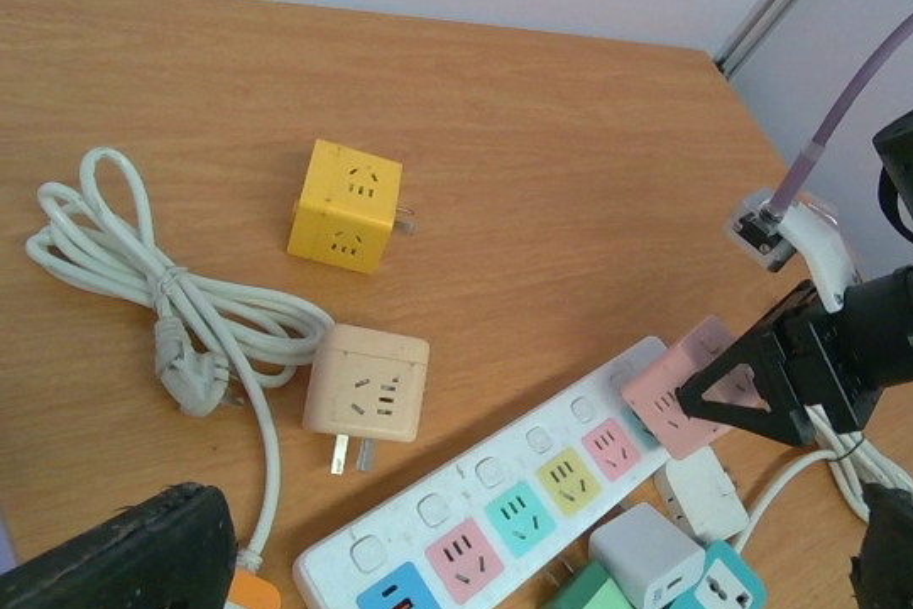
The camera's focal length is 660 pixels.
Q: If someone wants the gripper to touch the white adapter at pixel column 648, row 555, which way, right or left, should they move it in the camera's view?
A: Right.
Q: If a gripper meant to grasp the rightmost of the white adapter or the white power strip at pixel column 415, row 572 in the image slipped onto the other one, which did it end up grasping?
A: The white power strip.
